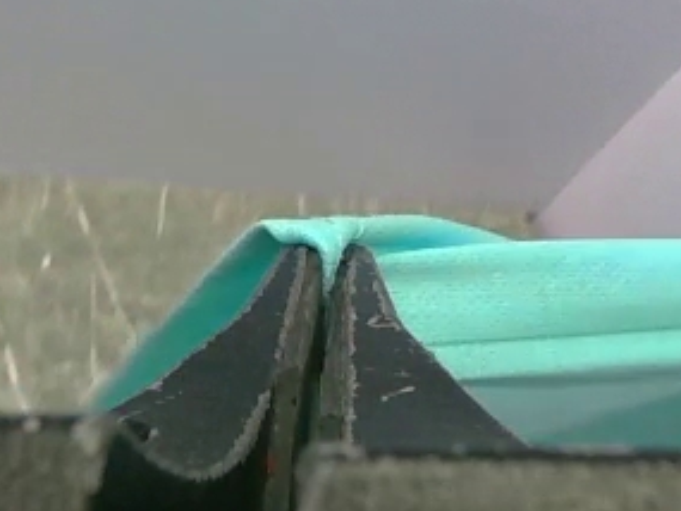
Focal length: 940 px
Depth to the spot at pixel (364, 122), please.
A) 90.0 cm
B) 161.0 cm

A)

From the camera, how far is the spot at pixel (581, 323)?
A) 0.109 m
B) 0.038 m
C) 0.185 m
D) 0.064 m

C)

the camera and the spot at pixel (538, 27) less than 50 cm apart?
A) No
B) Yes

A)

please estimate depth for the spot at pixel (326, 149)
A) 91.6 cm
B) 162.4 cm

A)

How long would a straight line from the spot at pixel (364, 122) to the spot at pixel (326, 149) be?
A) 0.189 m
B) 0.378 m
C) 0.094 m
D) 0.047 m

D)

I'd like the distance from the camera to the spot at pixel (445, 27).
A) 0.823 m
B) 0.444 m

A)

